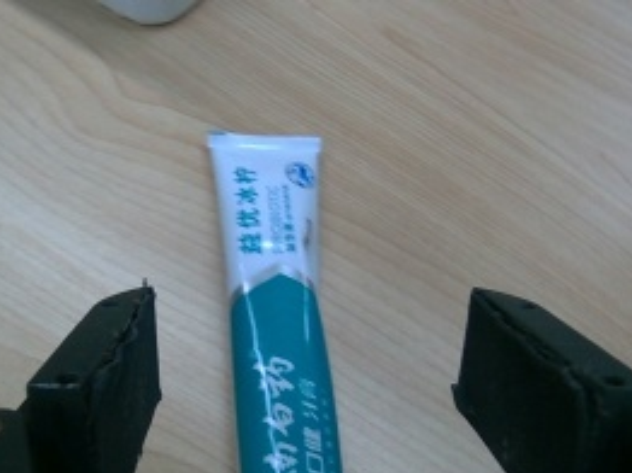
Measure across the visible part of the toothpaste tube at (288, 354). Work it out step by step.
Real size ≈ 3.0 cm
Edges: (233, 358), (325, 352)
Size in pixels = √((325 - 233)² + (358 - 352)²) = 92 px
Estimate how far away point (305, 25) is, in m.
0.249
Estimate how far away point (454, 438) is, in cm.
18.9
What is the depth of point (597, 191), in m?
0.235
